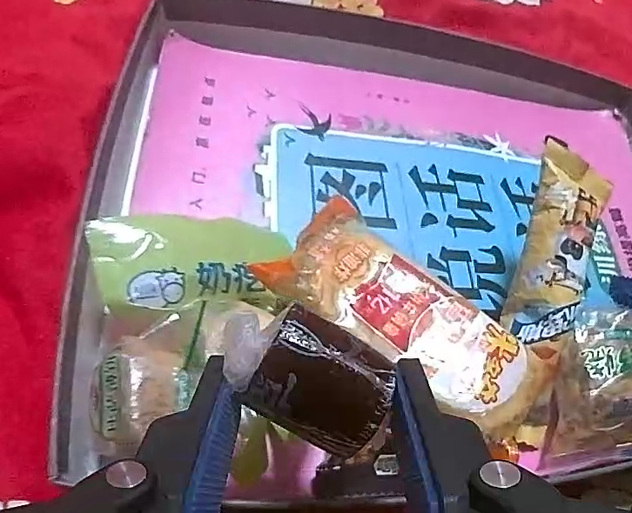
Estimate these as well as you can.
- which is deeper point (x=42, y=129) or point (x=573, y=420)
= point (x=42, y=129)
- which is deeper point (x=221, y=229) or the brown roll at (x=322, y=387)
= point (x=221, y=229)
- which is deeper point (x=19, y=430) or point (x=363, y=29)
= point (x=363, y=29)
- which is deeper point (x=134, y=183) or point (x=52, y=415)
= point (x=134, y=183)
